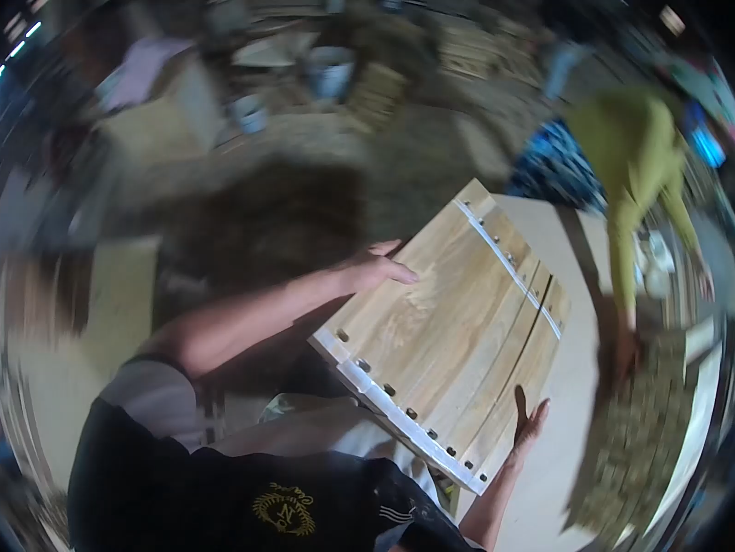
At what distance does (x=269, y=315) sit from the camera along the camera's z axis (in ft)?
1.046

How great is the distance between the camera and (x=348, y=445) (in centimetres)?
28.2

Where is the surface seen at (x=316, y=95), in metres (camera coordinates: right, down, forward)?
(-0.296, -1.102, 1.451)

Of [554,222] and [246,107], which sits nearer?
[554,222]

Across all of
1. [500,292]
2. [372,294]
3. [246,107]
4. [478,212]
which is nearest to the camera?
[372,294]

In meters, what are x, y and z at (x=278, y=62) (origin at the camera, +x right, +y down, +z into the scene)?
(-0.562, -1.410, 1.402)

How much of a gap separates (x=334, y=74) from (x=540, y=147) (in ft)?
4.424

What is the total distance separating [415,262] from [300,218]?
114.2 cm

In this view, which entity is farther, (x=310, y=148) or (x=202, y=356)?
(x=310, y=148)

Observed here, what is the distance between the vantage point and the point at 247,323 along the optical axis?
0.307 metres

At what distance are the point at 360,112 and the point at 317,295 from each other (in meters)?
1.558

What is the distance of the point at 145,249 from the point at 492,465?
0.801 meters

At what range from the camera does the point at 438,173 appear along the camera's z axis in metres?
1.471

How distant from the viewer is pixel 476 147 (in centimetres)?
150.2

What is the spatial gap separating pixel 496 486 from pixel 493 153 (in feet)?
5.649

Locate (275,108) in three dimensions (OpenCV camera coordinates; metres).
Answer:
(-0.543, -1.027, 1.448)

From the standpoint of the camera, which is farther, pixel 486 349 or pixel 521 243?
pixel 521 243

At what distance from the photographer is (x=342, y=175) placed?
57.25 inches

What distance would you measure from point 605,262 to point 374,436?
2.290 feet

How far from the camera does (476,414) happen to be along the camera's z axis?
35.4cm

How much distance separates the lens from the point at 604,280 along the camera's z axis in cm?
55.9

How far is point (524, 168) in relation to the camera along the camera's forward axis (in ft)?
2.410

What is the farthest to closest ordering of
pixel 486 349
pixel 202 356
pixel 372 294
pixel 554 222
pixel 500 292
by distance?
pixel 554 222
pixel 500 292
pixel 486 349
pixel 372 294
pixel 202 356
